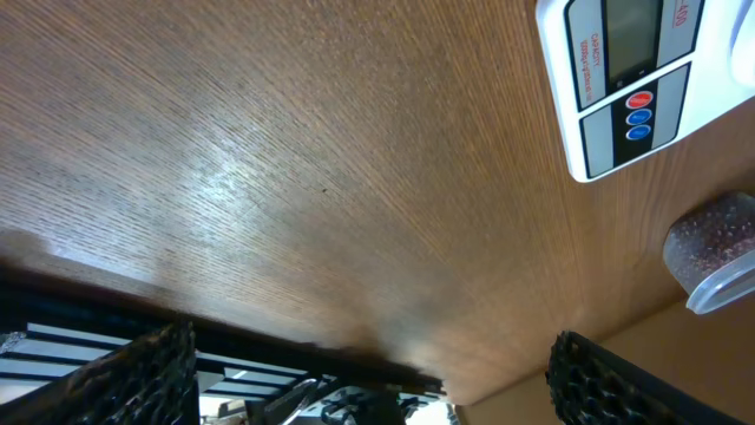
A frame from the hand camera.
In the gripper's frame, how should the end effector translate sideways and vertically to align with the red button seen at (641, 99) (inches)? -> 5.6 in to the right, then 1.5 in up
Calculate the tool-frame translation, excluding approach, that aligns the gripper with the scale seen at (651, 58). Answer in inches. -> 5.2 in to the right, then 2.3 in up
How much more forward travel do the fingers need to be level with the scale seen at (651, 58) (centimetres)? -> ~12.5 cm
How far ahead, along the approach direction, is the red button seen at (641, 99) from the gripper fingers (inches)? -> ~5.5 in
